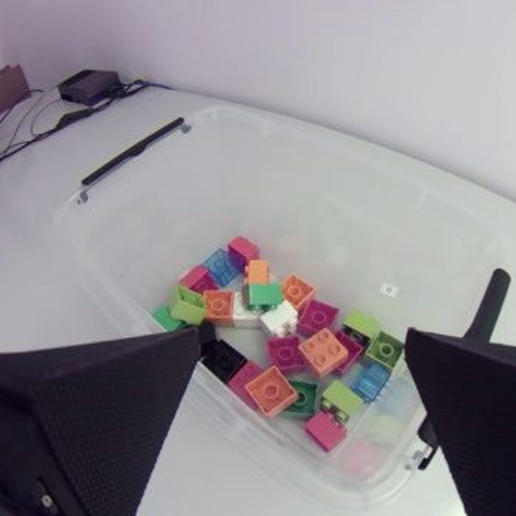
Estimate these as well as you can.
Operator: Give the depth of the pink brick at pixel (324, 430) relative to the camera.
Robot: about 24.5 cm
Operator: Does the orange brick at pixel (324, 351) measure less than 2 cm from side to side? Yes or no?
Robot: no
